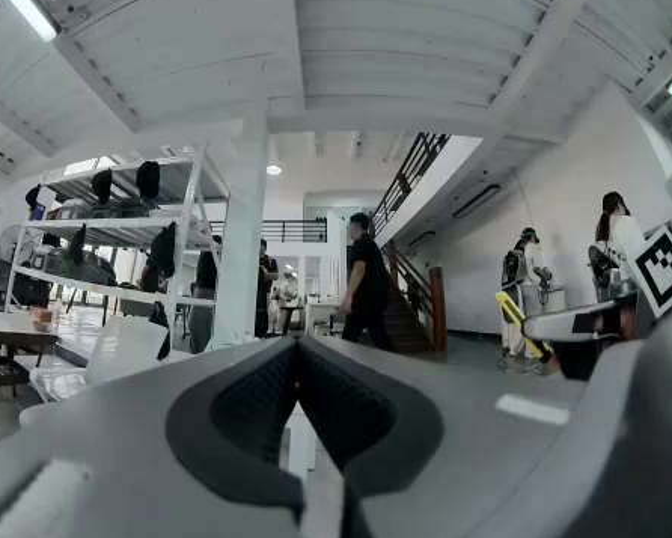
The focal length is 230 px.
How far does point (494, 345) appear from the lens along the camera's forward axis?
344.9 centimetres

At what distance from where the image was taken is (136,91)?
1228mm

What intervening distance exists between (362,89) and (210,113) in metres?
1.486

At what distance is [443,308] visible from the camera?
359.8cm

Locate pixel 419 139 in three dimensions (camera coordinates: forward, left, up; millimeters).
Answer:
(3915, -1709, 2444)

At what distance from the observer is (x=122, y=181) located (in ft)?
3.805

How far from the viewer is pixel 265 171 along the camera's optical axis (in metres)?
1.744

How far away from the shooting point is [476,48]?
1225mm

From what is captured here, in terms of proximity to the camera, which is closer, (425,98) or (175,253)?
(175,253)

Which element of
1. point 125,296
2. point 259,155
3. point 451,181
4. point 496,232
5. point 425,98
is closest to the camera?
point 125,296

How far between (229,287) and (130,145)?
212.3 cm

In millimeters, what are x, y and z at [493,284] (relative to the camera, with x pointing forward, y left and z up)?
(3926, -2898, -355)

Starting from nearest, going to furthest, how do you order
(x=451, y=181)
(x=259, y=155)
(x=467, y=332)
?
(x=259, y=155), (x=451, y=181), (x=467, y=332)

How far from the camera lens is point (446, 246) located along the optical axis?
17.374 feet

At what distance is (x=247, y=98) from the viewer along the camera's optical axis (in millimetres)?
1663

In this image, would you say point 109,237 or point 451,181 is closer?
point 109,237

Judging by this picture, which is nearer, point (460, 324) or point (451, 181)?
point (451, 181)

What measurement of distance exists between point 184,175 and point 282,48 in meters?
1.256

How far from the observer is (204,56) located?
1128 millimetres

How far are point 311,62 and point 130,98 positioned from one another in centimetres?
187.1

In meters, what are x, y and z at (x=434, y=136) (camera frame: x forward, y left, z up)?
(3.490, -1.819, 2.249)

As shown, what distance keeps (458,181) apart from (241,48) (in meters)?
3.224

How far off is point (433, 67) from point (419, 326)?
3870 millimetres
